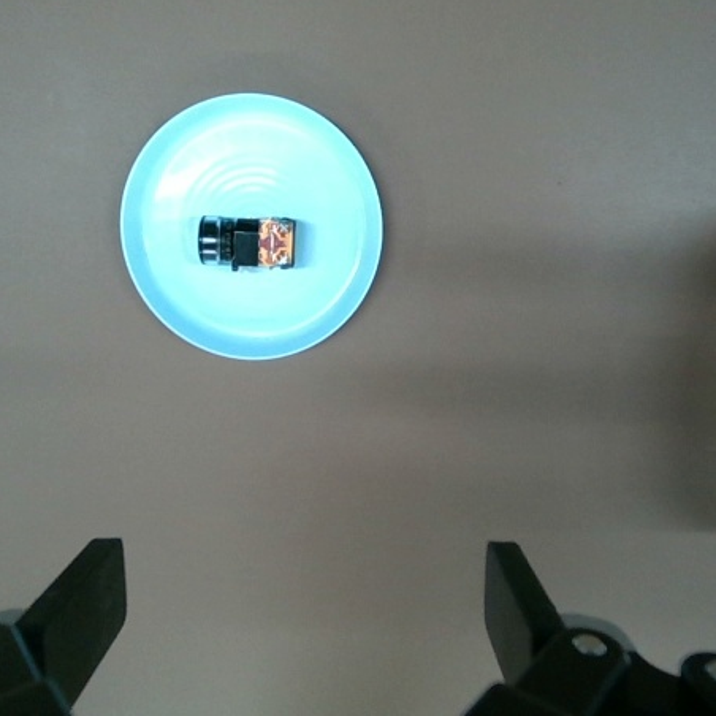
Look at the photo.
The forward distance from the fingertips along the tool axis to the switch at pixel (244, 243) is twenty-seven centimetres.
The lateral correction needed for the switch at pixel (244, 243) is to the left.
